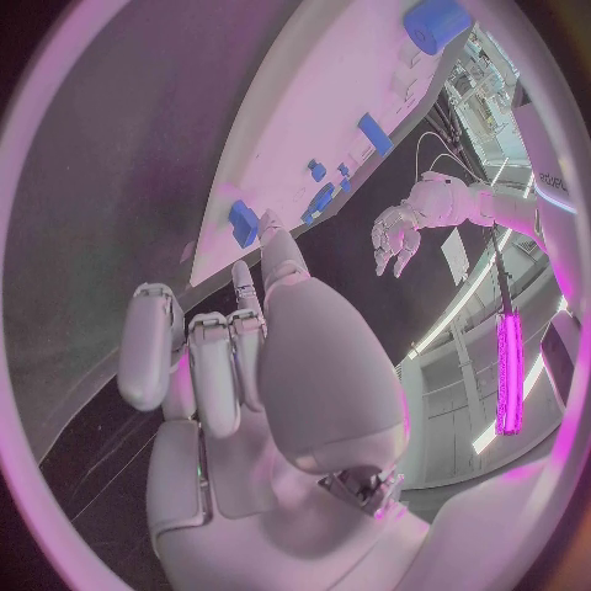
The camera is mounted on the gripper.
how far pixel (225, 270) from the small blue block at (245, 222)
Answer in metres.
about 0.127 metres
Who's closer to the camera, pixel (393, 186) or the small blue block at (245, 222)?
the small blue block at (245, 222)
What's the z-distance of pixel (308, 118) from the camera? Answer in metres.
about 0.080 metres
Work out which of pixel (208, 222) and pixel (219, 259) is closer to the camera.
pixel (208, 222)
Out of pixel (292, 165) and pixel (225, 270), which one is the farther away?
pixel (225, 270)
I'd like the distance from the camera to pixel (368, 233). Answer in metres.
about 0.949 metres
